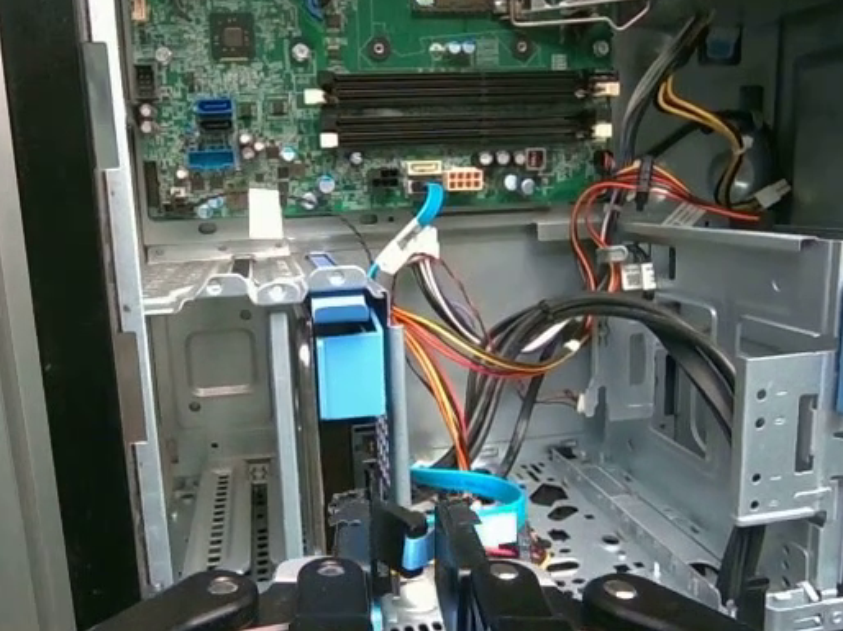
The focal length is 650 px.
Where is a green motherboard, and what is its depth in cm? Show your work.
Location: (327, 58)
Opposite edges: (132, 54), (609, 54)
Span in the image = 609 - 132 = 477 px
Real span: about 24.5 cm
Distance from the camera = focal length * real span / span in the image = 650 * 24.5 / 477 = 33.4 cm
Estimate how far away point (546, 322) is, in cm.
31.5
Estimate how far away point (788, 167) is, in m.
0.365
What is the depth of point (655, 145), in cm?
36.5
